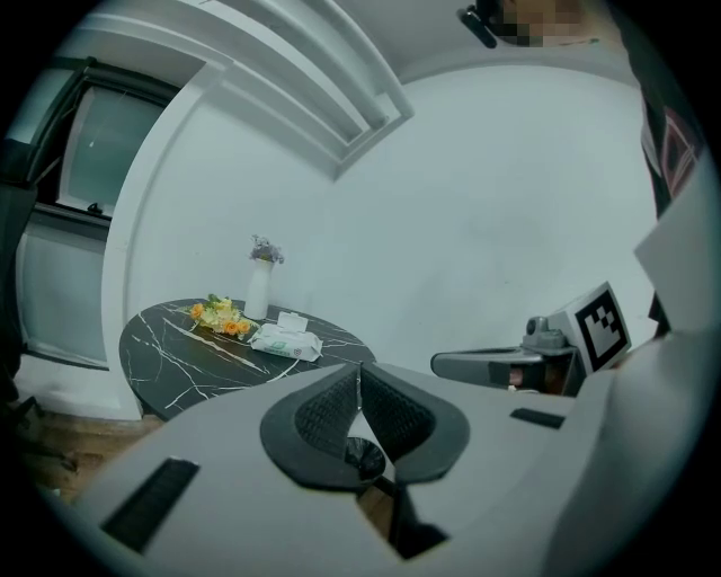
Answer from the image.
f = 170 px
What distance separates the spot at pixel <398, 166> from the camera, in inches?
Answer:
29.9 in
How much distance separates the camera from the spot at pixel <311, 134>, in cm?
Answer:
84.7 cm
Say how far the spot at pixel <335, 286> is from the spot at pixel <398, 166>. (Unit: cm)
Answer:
72.1 cm
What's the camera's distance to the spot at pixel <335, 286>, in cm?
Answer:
90.5 cm
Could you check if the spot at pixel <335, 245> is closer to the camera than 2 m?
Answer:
yes
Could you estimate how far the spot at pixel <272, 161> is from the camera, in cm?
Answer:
73.6 cm
